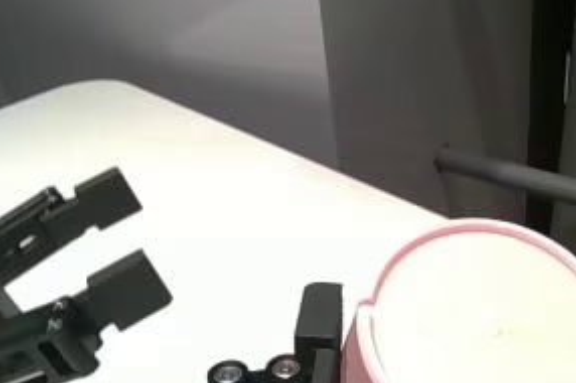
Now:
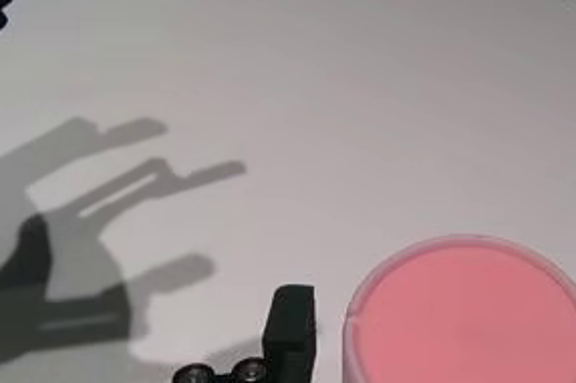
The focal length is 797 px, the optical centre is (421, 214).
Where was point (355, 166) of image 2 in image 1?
out of view
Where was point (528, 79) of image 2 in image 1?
hidden
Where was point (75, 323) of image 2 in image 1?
out of view
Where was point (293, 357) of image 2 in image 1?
on the gripper
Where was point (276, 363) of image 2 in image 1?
on the gripper
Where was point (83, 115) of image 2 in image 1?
out of view
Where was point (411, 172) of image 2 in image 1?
out of view
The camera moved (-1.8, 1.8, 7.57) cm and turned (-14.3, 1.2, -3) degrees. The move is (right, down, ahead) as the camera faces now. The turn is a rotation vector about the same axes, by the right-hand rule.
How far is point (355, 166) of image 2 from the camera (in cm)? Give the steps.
In image 1: out of view, so can't triangulate
Depth ≈ 31.2 cm
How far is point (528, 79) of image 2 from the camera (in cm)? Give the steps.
In image 1: hidden, so can't triangulate
Depth ≈ 35.0 cm
